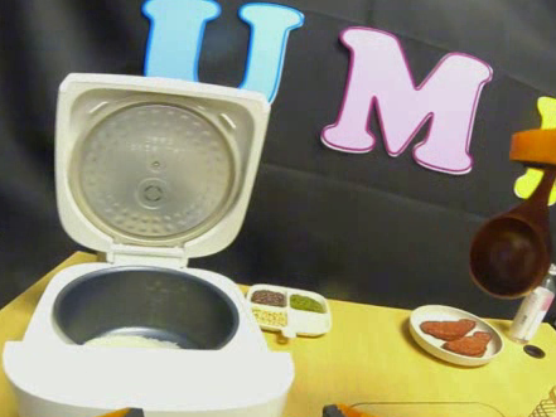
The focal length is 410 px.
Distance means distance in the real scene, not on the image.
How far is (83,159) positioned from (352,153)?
57.4 cm

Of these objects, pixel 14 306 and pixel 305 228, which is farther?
pixel 305 228

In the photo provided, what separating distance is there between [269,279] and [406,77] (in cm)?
60.4

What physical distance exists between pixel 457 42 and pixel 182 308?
0.85m

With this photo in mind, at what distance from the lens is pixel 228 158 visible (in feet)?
1.61

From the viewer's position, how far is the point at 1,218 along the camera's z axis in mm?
818

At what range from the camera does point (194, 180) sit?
500 mm

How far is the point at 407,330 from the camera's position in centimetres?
75.4

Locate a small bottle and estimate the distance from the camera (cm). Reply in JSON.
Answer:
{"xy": [533, 310], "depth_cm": 71.2}

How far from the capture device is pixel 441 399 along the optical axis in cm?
53.3

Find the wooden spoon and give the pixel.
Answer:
(511,252)

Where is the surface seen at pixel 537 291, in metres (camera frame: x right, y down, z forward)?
(0.558, 0.186, 0.710)

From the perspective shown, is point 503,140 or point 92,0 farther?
point 503,140

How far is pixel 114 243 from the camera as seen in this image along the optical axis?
0.50m

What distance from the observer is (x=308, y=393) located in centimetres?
52.2

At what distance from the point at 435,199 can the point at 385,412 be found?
0.56 metres

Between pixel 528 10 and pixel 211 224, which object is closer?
pixel 211 224

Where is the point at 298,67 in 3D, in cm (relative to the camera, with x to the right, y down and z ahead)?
(5.0, -34.4, 81.8)

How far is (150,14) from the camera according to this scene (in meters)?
0.77

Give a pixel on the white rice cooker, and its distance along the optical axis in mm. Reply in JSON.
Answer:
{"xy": [145, 384], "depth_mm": 249}
